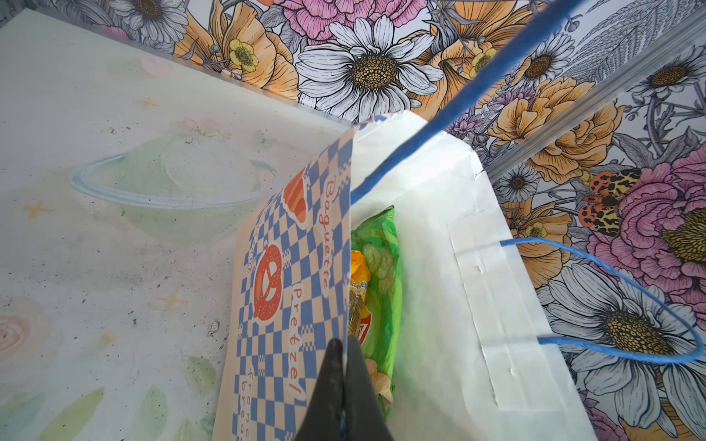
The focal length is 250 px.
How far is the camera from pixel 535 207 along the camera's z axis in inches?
29.80

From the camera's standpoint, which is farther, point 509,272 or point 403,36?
point 403,36

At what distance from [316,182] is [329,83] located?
539 millimetres

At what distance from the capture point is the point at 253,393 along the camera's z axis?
15.4 centimetres

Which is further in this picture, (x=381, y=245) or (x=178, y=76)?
(x=178, y=76)

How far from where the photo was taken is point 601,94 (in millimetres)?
640

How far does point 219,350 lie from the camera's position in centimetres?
30.8

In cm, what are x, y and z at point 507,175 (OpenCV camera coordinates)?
(56.4, -11.9, 85.3)

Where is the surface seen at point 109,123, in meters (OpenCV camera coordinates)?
(-0.361, -0.128, 0.379)

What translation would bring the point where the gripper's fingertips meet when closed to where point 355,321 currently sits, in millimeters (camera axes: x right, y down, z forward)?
(14, 67, 193)

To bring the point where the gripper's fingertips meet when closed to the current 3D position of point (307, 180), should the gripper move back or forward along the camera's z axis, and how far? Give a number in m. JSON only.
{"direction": "forward", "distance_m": 0.042}

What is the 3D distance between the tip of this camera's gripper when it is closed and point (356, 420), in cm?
3.4

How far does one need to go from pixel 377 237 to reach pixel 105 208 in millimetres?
358

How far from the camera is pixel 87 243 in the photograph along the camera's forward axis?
300mm

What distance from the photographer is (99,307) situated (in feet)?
0.91

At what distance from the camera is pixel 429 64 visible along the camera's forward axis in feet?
1.87

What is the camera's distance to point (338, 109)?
2.138 feet

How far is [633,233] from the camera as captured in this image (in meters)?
0.56

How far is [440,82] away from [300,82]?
1.114 ft

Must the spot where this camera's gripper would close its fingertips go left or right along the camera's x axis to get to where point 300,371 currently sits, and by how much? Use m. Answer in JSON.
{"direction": "left", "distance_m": 0.019}

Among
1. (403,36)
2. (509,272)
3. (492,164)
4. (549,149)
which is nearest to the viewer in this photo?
(509,272)

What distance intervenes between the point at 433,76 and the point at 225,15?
459 millimetres

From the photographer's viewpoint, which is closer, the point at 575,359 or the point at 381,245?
the point at 381,245

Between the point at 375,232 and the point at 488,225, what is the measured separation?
0.13m

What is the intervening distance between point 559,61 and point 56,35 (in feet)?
3.31

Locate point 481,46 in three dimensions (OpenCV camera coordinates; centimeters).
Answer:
(30.6, -34.4, 54.6)

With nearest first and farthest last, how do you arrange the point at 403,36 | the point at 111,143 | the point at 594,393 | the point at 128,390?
the point at 128,390 < the point at 111,143 < the point at 403,36 < the point at 594,393
